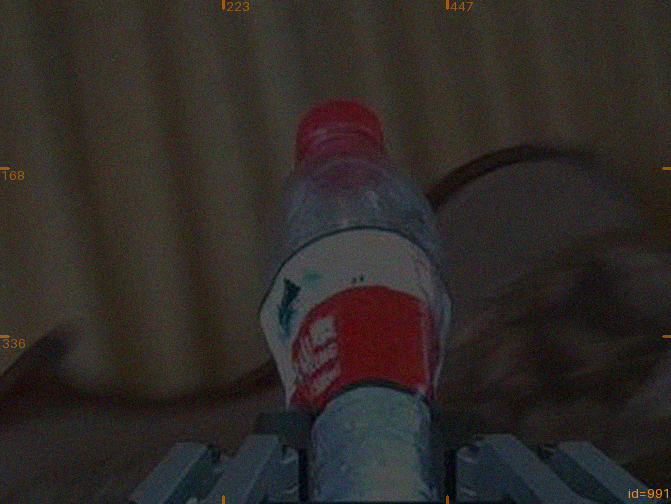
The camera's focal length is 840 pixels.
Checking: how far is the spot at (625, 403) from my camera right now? 4.6 feet
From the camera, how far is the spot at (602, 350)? 4.8 feet
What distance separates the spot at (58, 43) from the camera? 6.2 feet
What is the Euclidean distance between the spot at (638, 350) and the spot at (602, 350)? 0.2 feet
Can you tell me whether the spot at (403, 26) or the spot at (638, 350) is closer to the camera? the spot at (638, 350)
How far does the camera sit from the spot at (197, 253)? 6.5 feet
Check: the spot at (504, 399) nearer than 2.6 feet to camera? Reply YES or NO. NO
